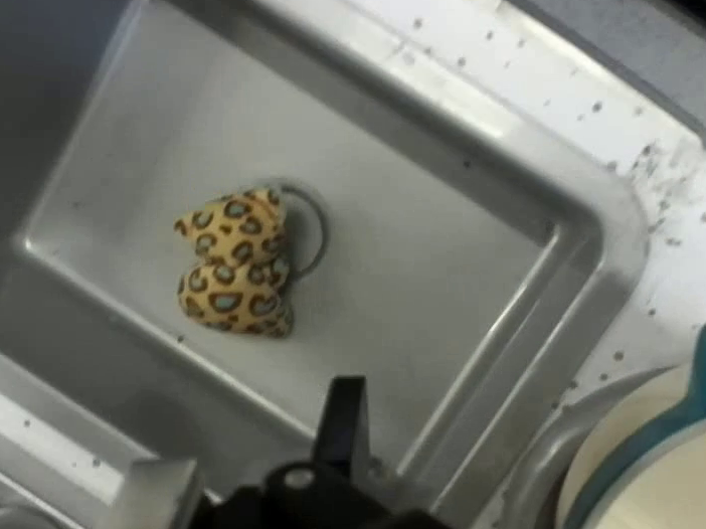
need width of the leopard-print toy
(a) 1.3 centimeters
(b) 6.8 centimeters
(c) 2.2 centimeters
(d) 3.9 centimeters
d
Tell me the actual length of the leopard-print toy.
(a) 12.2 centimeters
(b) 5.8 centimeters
b
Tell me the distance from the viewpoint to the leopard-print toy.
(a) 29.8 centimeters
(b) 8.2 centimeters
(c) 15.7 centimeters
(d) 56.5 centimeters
a
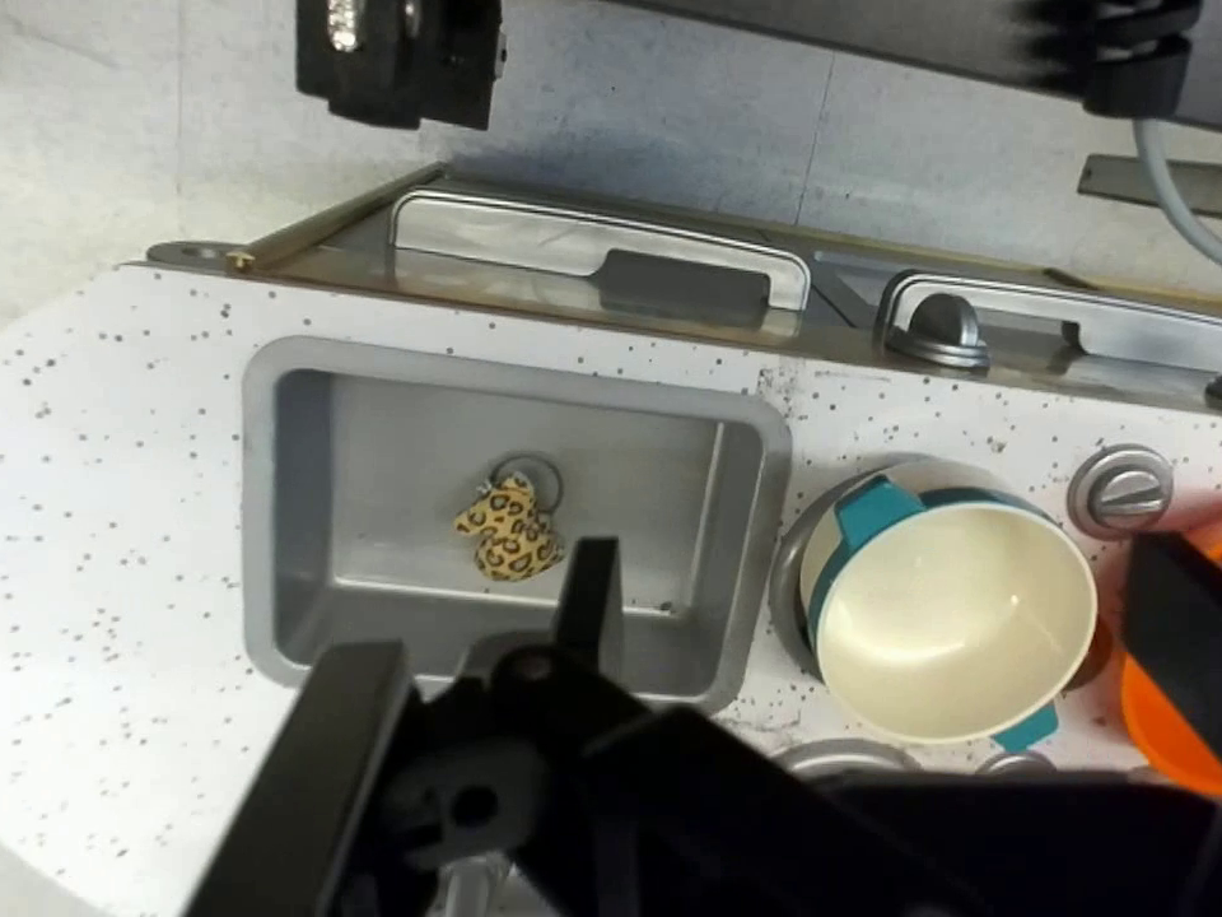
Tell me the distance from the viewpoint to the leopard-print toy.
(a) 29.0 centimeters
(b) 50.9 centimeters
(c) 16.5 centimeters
b
